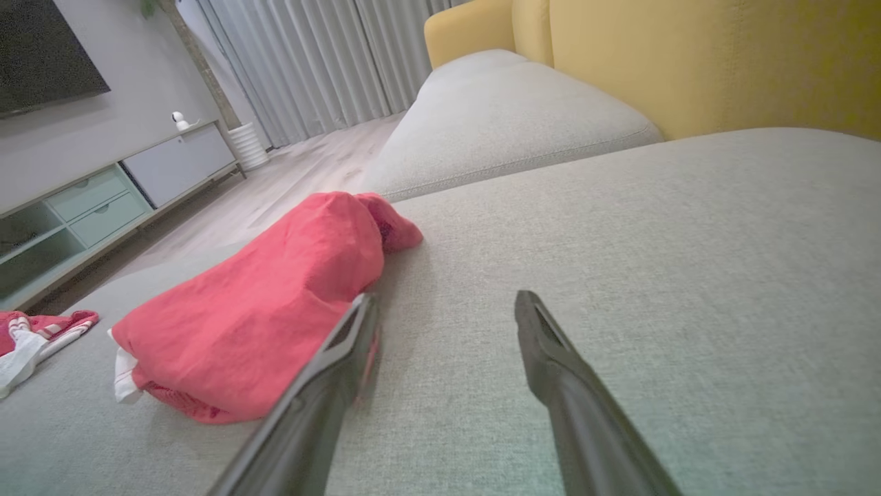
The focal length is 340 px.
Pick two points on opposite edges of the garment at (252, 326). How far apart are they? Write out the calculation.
Real size ≈ 21.0 cm
Opposite edges: (150, 393), (413, 224)
Apparent size = √((413 − 150)² + (393 − 224)²) = 313 px
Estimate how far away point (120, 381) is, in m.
0.204
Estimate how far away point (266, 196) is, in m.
2.184
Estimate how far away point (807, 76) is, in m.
0.398
